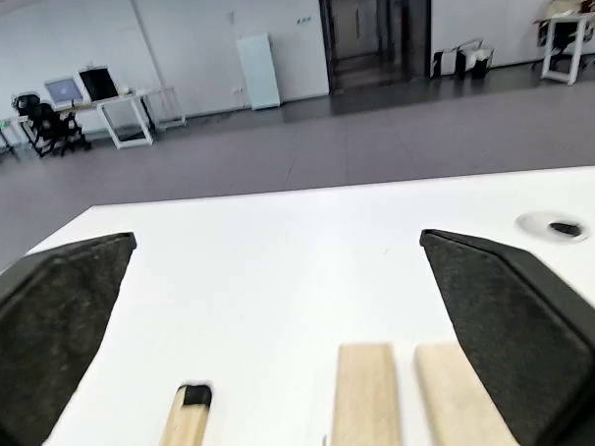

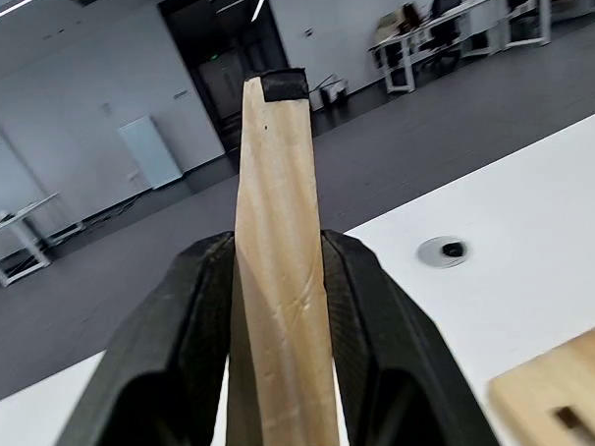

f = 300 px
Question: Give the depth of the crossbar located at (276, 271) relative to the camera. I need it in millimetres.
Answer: That's 87 mm.

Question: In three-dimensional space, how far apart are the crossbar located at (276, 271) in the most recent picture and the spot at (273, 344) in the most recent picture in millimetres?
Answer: My estimate is 20 mm.

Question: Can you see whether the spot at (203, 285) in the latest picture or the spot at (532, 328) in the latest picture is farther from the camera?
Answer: That would be the spot at (532, 328) in the latest picture.

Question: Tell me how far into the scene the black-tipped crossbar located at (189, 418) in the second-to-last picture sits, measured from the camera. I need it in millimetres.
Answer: 212 mm.

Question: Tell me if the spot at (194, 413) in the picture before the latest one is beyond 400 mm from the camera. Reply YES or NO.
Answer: NO

